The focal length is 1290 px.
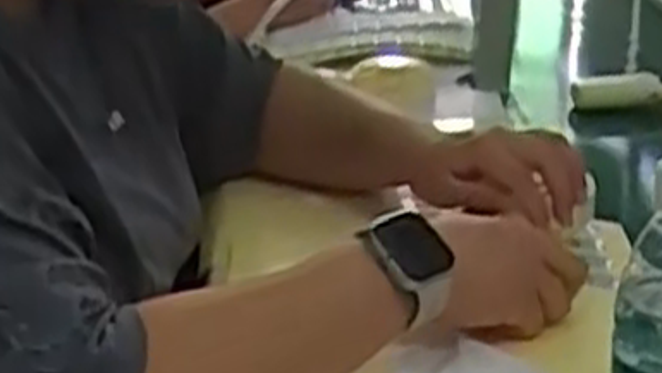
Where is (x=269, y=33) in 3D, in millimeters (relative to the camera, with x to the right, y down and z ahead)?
(-65, -161, 1368)

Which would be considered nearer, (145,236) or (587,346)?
(587,346)

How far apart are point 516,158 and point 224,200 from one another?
9.81 inches

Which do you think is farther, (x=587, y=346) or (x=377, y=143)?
(x=377, y=143)

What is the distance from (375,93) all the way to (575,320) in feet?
1.869

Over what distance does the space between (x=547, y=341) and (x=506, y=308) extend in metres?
0.047

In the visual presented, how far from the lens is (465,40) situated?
1468 millimetres

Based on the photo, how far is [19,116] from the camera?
745 millimetres

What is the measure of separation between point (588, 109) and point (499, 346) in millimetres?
565

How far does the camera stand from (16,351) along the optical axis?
0.641m

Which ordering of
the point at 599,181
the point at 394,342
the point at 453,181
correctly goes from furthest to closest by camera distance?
the point at 599,181 > the point at 453,181 > the point at 394,342

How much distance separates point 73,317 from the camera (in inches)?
25.94

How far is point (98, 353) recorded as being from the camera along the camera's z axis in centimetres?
61.9

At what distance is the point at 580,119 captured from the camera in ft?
4.240

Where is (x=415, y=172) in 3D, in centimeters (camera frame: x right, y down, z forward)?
(6.5, -1.1, 100.3)

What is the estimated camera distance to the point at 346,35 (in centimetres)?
140.0

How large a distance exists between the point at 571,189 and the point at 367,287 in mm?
234

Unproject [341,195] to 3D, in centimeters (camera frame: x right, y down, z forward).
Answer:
(0.8, 0.7, 105.8)

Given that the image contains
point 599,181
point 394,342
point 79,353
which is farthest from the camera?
point 599,181

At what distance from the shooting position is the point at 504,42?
48.76 inches

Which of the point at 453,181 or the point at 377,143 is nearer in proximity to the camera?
the point at 453,181

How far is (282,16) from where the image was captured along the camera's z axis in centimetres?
133.9

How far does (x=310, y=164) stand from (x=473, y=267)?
0.389 meters
